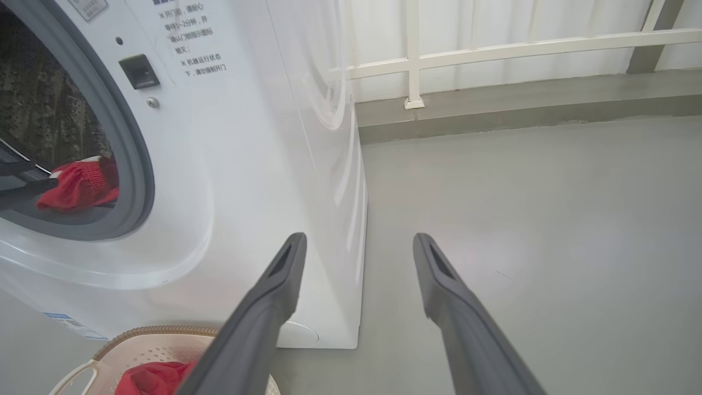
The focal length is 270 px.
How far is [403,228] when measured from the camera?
0.68 metres

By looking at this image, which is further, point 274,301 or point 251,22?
point 251,22

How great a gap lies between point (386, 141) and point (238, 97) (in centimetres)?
88.9

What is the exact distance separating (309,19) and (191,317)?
45.7cm

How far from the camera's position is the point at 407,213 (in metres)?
0.72

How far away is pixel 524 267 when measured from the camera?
1.764ft

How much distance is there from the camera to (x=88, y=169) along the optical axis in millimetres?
394

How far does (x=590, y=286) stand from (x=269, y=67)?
64.0 cm

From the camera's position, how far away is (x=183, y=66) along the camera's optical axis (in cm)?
17.7

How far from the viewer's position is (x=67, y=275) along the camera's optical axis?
38.0cm

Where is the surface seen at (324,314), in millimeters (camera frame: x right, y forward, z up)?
(-35, 372, -168)

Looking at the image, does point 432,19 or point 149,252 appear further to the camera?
point 432,19

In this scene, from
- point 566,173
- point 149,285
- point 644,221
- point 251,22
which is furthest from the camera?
point 566,173

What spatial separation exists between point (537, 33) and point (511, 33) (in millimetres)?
90

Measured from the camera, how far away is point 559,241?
569 millimetres

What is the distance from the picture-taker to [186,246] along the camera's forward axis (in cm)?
32.5

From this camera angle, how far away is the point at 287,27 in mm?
229

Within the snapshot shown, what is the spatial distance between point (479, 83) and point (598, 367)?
102.7cm

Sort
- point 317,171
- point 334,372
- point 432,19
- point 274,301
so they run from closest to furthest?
point 274,301
point 317,171
point 334,372
point 432,19

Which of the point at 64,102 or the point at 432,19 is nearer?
the point at 64,102

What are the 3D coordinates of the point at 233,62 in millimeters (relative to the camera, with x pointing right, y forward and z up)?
(-77, 174, 87)

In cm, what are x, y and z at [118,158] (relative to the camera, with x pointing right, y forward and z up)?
(-22.4, 25.1, 3.4)

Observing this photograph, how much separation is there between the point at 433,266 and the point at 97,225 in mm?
417
